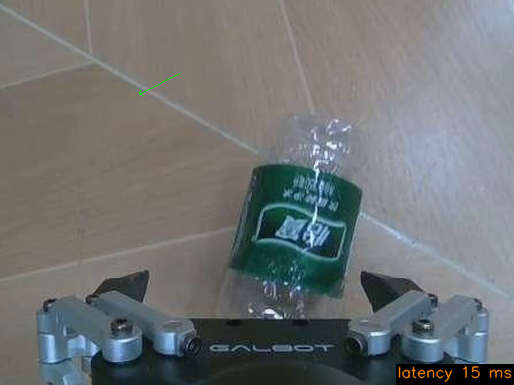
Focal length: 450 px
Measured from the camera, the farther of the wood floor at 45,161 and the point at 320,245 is the wood floor at 45,161.
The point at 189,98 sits 11.8 inches from the camera.
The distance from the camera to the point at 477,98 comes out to 11.1 inches.
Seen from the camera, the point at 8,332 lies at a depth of 10.7 inches.
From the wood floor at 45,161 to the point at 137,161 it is 2.6 inches.
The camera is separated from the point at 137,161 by 11.5 inches.
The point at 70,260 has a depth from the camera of 11.0 inches.
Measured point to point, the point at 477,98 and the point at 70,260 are 10.7 inches apart.
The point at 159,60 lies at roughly 12.2 inches from the camera.
